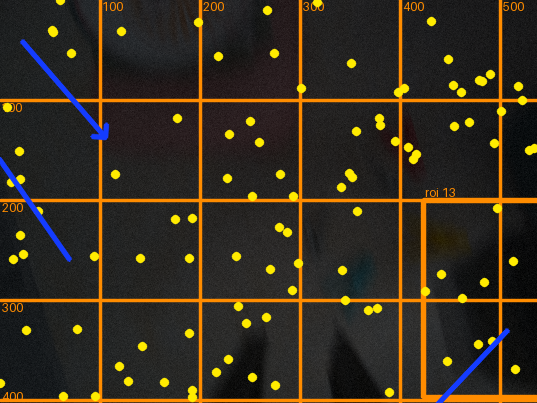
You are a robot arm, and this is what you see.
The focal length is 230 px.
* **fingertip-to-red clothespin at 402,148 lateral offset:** right 10.6 cm
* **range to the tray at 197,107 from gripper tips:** 23.1 cm
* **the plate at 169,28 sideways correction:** left 12.1 cm
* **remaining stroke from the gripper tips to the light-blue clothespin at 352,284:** 10.0 cm
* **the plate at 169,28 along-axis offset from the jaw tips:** 22.0 cm
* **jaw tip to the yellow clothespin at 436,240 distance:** 17.7 cm
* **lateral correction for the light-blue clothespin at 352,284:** right
